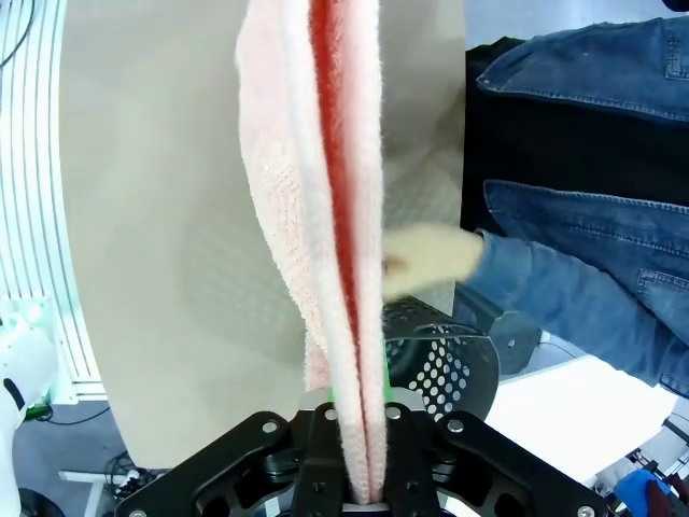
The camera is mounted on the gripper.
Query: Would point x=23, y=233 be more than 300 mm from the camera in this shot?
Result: yes
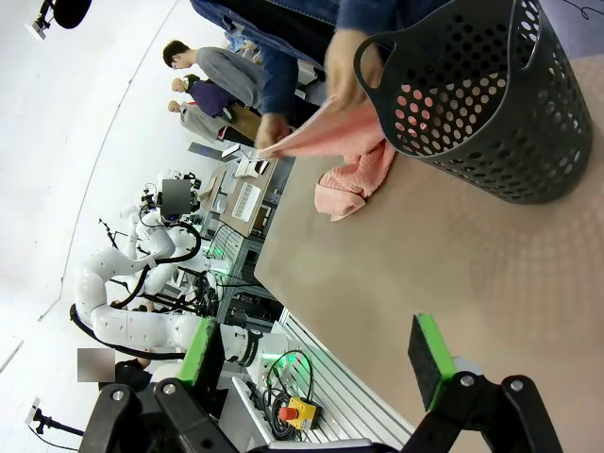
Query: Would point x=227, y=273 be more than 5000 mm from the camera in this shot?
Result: no
